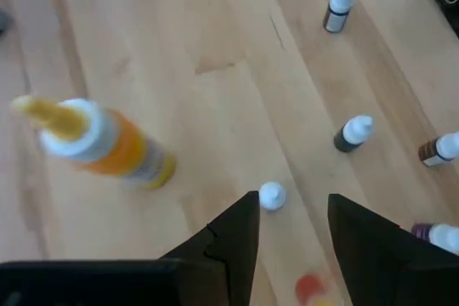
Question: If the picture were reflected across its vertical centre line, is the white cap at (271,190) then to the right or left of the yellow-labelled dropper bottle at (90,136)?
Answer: left

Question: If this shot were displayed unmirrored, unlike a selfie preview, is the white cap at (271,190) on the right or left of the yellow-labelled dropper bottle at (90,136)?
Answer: right

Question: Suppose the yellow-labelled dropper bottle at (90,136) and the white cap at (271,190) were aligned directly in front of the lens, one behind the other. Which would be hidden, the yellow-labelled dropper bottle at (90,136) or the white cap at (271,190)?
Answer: the white cap

